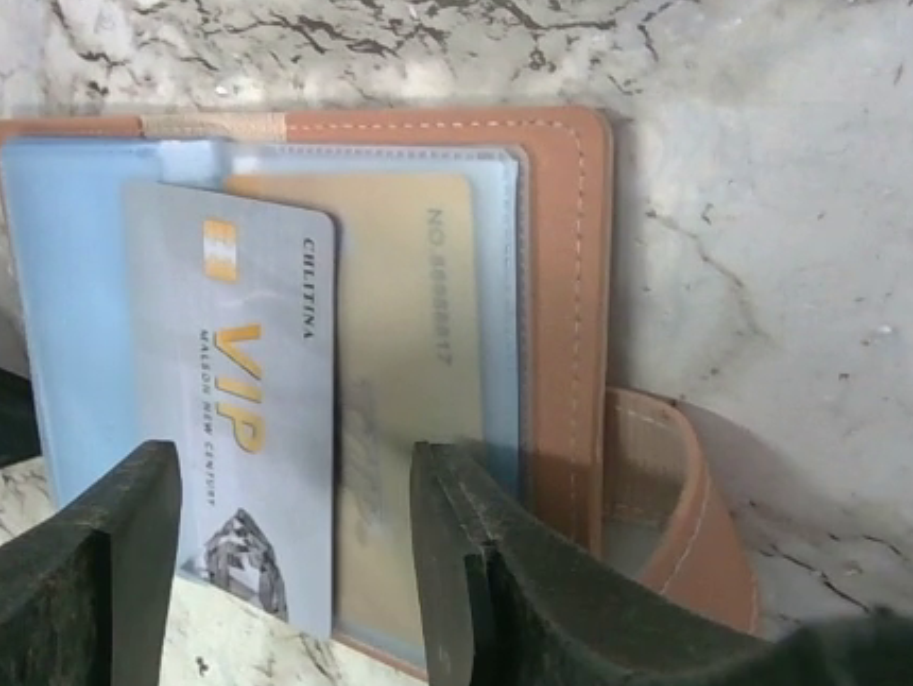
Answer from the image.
<question>how far away is the silver VIP card at <230, 255> from the camera in this shot
(in centimetres)</question>
<answer>17.4 cm.</answer>
<question>What distance lies between the gold card at <404, 317> and the tips of the gripper, in centimetres?</question>
<answer>2.9 cm.</answer>
<question>Could you tell me how far to the left or right the silver VIP card at <230, 255> is from the fingers, in centimetres?</question>
<answer>Left 1.3 cm.</answer>
